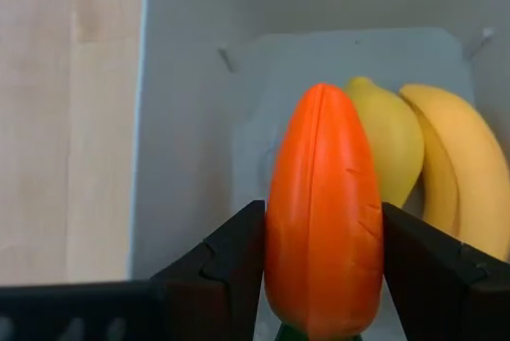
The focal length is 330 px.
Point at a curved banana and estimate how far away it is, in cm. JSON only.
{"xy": [485, 220], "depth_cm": 12.1}
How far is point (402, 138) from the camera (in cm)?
11.8
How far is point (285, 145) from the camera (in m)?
0.10
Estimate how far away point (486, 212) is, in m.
0.12
